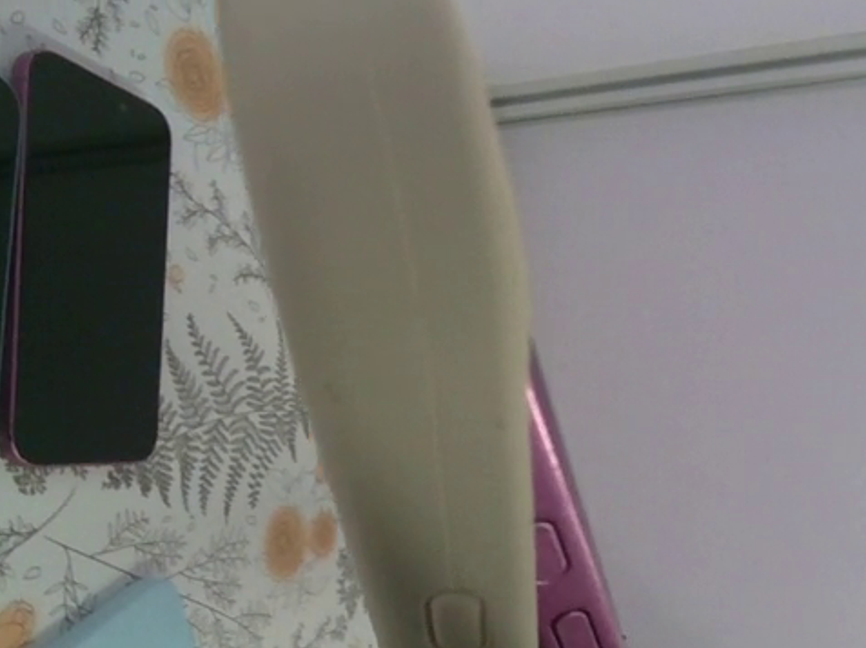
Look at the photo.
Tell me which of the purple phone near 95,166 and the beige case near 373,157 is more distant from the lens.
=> the purple phone
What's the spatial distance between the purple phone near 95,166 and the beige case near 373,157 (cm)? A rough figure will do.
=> around 29 centimeters
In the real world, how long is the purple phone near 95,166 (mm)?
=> around 147 millimeters
